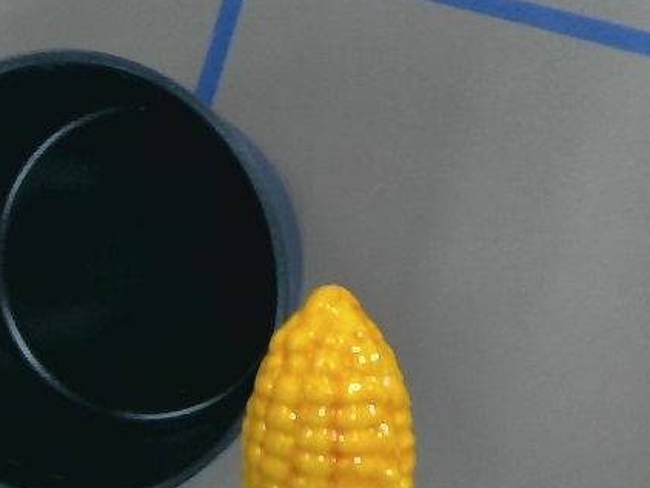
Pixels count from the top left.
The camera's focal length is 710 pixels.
**Depth to point (405,250), please. Round it.**
roughly 33 cm

**What's the depth to point (313,259)? Round it.**
roughly 33 cm

**Find the distance between point (570,242) and point (405,250). Round it.**
roughly 7 cm

